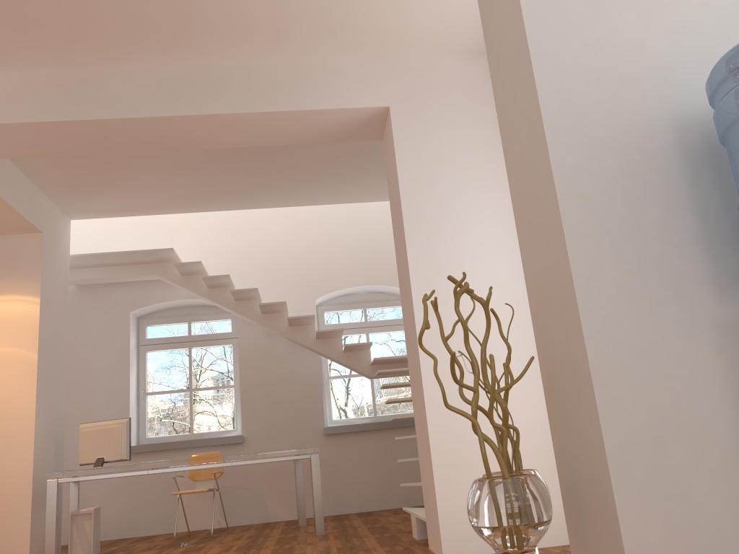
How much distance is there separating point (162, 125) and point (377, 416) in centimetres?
488

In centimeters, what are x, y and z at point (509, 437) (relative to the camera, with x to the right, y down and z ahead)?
(40, 46, 184)

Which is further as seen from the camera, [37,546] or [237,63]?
[37,546]

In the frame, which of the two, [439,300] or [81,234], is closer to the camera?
[439,300]

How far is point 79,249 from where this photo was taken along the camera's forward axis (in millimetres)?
8100

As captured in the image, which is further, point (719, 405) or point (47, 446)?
point (47, 446)

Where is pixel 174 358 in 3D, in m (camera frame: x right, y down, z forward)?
(-3.02, 1.25, 9.89)

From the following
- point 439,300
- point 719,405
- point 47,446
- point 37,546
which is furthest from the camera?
point 47,446

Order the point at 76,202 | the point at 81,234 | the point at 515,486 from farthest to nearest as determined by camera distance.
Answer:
the point at 81,234 > the point at 76,202 > the point at 515,486

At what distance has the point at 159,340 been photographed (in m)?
8.19

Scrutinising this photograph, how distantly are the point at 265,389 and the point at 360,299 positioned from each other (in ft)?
5.73

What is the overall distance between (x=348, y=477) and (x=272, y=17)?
5.35 metres

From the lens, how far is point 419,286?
13.7ft

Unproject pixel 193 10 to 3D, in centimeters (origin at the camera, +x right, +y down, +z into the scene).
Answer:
(-109, -166, 398)

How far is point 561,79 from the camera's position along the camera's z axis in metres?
1.83

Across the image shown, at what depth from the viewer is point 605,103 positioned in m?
1.82

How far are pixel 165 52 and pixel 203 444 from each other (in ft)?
15.5

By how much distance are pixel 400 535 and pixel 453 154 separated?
2966 millimetres

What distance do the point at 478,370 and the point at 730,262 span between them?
74 centimetres

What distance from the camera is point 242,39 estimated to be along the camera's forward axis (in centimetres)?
430

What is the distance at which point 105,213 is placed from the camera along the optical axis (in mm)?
6867

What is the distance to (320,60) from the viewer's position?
15.1 feet

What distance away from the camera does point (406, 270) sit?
4.32 meters
